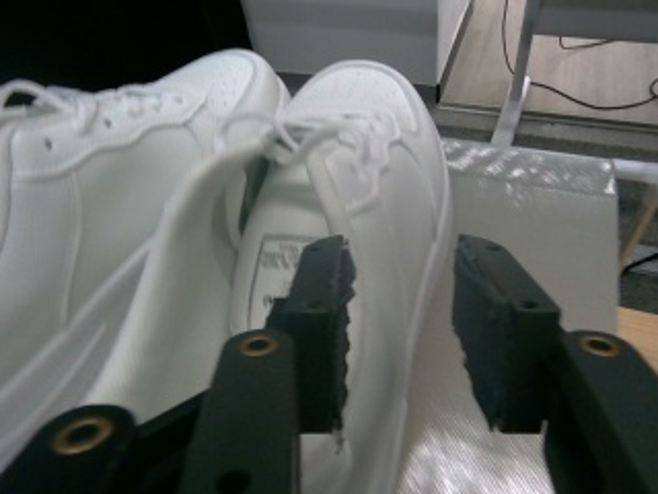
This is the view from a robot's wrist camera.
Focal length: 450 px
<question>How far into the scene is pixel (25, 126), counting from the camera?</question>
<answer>0.17m</answer>
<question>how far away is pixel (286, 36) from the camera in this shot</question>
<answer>1.68m</answer>
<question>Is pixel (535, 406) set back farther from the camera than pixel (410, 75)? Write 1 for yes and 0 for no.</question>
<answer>0</answer>
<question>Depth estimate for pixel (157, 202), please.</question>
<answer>0.21m</answer>
